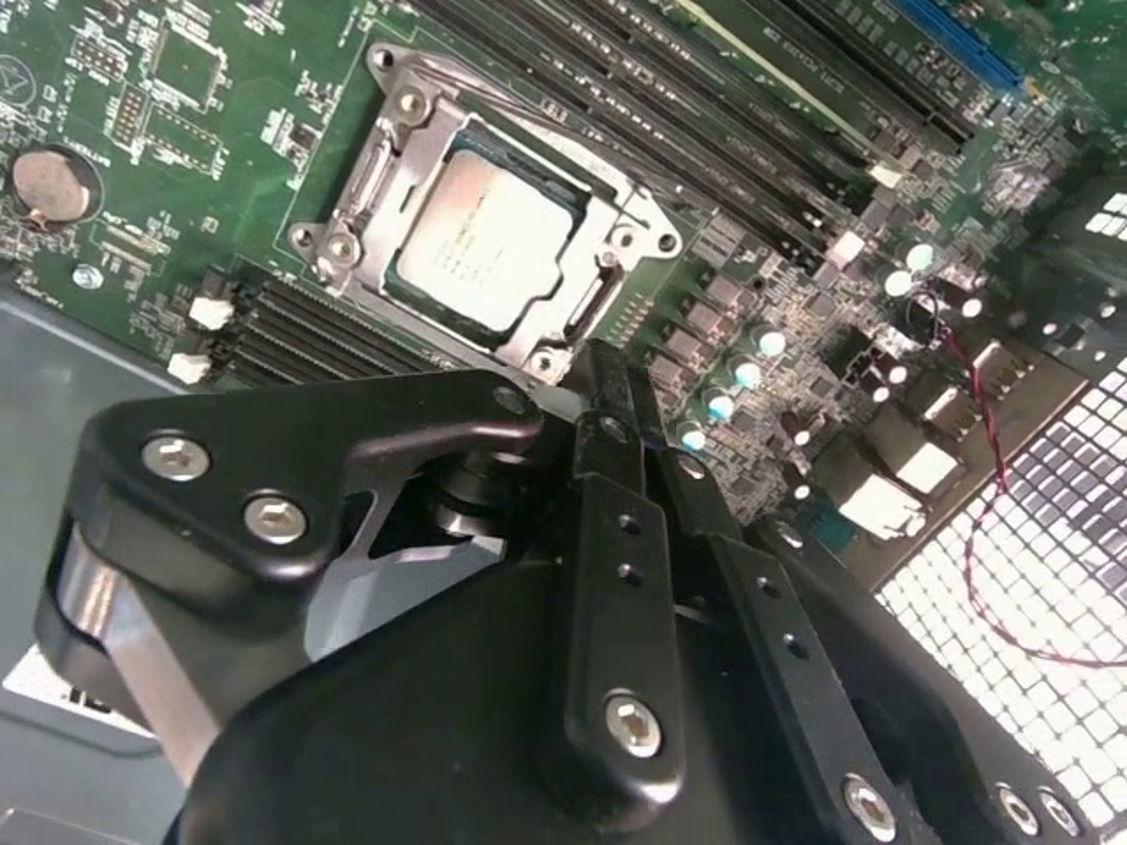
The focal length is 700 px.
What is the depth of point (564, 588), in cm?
8.1
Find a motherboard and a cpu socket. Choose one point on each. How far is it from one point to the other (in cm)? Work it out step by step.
Motherboard: at (272, 192), depth ≈ 20.7 cm
Cpu socket: at (479, 227), depth ≈ 20.5 cm
Difference in the image plane ≈ 6.4 cm
Depth difference = 20.7 - 20.5 = 0.2 cm
Distance = √(difference in the image plane² + depth difference²) = √(6.4² + 0.2²) = 6.4 cm
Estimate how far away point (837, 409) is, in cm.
24.3
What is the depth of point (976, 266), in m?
0.22
